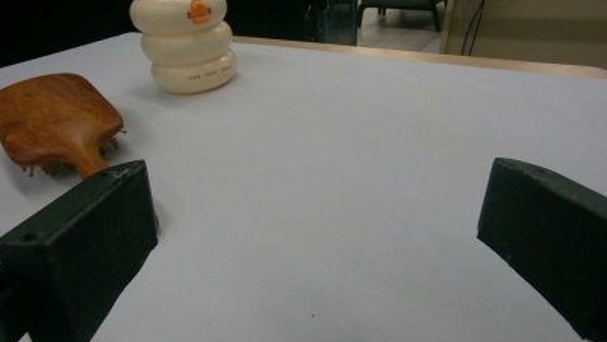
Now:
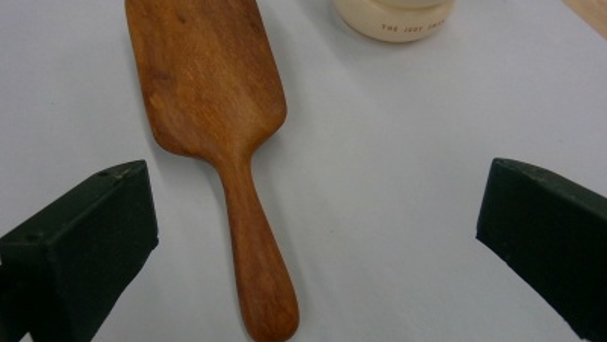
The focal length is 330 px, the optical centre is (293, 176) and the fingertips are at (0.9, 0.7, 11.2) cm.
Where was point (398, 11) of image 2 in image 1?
[197, 66]
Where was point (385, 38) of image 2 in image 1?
[197, 89]
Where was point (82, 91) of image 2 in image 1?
out of view
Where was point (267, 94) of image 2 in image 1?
[102, 111]
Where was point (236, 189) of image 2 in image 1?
[84, 160]
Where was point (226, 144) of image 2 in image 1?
[71, 139]
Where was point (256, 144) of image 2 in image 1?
[99, 137]
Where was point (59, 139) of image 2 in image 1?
out of view
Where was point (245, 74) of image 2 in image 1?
[83, 106]
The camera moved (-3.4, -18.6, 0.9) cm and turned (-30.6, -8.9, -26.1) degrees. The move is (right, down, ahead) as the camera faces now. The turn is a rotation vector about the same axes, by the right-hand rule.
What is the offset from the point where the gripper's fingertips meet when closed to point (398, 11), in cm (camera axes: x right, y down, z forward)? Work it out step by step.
Same point in image 1: (197, 66)
Lens distortion: small
With the camera's turn undone = (197, 66) rotated by (30.6, 8.9, 26.1) degrees = (354, -230)
Parallax in y = -230 - 11 = -241 px
Pixels from centre = -230 - 176 = -406 px
Depth = (focal length × move down - pixels from centre × move ahead) / parallax = (330 × (-18.6) - (-406) × 0.9) / (-241) = (-6138 - (-365.4)) / (-241) = -5772.6 / (-241) = 24.0 cm
Right of the camera ≈ 7.8 cm
Down from the camera ≈ -12.1 cm
From the fingertips = (right, down, depth) - fingertips = (7.8, -12.1, 24.0) - (0.9, 0.7, 11.2) = (6.9, -12.8, 12.8) cm
Would closing now pinch that exact spot? no
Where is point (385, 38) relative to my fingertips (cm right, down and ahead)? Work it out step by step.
Same point in image 1: (197, 89)
Lens distortion: small
With the camera's turn undone = (197, 89) rotated by (30.6, 8.9, 26.1) degrees = (339, -185)
Parallax in y = -185 - 38 = -223 px
Pixels from centre = -185 - 176 = -361 px
Depth = (focal length × move down - pixels from centre × move ahead) / parallax = (330 × (-18.6) - (-361) × 0.9) / (-223) = (-6138 - (-324.9)) / (-223) = -5813.1 / (-223) = 26.1 cm
Right of the camera = (x - centre x) × depth / focal length = (385 - 293) × 26.1 / 330 = 7.3 cm
Down from the camera = (y - centre y) × depth / focal length = (38 - 176) × 26.1 / 330 = -10.9 cm
From the fingertips = (right, down, depth) - fingertips = (7.3, -10.9, 26.1) - (0.9, 0.7, 11.2) = (6.4, -11.6, 14.9) cm
Would closing now pinch that exact spot? no
